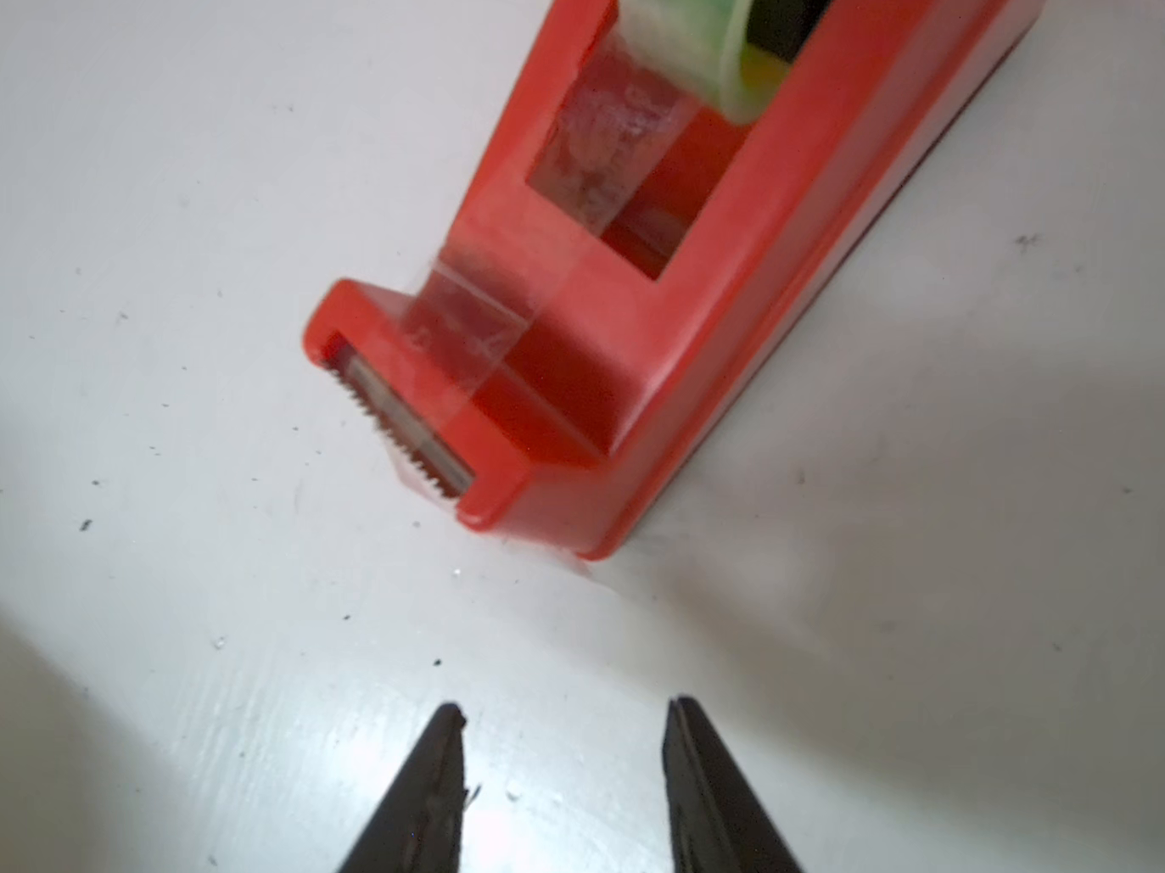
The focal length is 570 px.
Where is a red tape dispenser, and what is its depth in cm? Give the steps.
Location: (663, 293)
Edge pixels: (539, 33), (838, 268)
Size in pixels = √((838 - 539)² + (268 - 33)²) = 380 px
Actual size ≈ 6.7 cm
Distance = focal length · actual size / size in pixels = 570 · 6.7 / 380 = 10.1 cm
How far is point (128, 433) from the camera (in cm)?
18.3
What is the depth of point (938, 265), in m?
0.128
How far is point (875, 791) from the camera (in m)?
0.119
